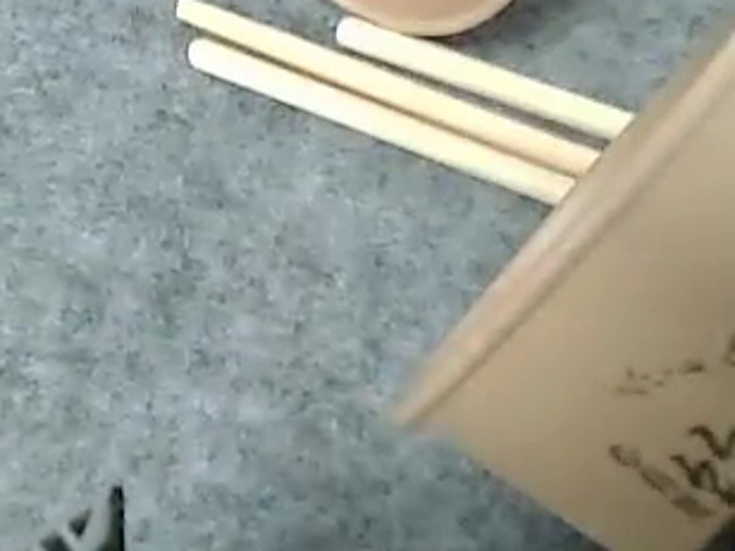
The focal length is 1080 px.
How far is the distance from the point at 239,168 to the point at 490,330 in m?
0.08

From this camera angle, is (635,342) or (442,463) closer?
(635,342)

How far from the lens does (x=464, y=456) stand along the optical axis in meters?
0.17

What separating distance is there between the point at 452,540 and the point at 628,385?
0.198 feet

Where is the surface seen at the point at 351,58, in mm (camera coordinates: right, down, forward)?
(-3, -38, 191)

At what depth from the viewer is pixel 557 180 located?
185mm

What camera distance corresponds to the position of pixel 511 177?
0.607ft

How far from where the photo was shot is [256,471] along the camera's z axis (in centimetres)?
16.6

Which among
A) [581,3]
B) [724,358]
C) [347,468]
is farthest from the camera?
[581,3]

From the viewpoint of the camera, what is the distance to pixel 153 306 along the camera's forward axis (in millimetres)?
174

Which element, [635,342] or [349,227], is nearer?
[635,342]

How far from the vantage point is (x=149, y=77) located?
188mm

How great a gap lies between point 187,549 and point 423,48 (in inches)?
3.68

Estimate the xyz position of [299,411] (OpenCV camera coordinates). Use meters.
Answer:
(-0.011, 0.022, 0.170)

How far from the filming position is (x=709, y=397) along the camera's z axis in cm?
11.3

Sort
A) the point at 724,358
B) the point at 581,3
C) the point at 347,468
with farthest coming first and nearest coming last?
the point at 581,3
the point at 347,468
the point at 724,358

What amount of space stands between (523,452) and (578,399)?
0.42 inches

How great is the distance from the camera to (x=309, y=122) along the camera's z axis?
0.19m

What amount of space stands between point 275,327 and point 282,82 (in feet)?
0.14

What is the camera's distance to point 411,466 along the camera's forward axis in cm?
16.8

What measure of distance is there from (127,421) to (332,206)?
0.05 metres

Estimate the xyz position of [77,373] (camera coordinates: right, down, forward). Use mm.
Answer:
(-47, 16, 169)
